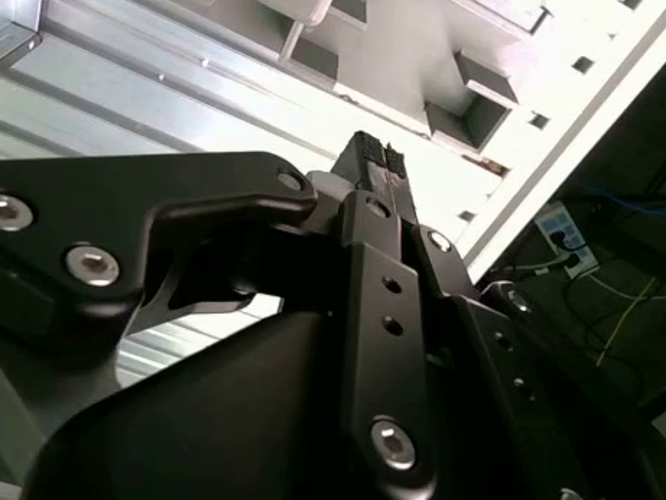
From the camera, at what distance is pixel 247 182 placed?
0.11 metres

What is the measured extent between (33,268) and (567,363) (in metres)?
0.10

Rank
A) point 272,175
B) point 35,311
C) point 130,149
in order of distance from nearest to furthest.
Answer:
point 35,311, point 272,175, point 130,149

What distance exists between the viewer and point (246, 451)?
6.7cm

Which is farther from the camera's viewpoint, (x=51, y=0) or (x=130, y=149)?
(x=130, y=149)

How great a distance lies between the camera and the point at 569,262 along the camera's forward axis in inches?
57.17

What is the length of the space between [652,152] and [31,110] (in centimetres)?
127.8

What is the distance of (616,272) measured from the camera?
4.797 feet

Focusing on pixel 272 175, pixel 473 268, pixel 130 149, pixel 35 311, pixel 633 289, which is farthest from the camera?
pixel 633 289

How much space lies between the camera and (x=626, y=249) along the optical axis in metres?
1.38

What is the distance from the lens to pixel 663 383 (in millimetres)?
1687

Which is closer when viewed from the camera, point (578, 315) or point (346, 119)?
point (346, 119)

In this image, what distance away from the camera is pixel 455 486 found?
8.0 centimetres

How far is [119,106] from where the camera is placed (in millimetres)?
363

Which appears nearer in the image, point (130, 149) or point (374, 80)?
point (374, 80)

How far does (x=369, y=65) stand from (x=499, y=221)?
14.7 cm

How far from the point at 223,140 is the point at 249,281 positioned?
0.915ft

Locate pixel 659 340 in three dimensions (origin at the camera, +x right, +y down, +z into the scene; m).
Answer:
(0.906, 0.251, 1.580)

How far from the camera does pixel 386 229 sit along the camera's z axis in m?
0.12

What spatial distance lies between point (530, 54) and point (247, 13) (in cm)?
16.3

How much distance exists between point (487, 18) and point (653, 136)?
1.12m

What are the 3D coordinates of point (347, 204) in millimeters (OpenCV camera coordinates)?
(3, -10, 127)

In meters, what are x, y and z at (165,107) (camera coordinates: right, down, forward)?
(-0.106, -0.089, 0.363)
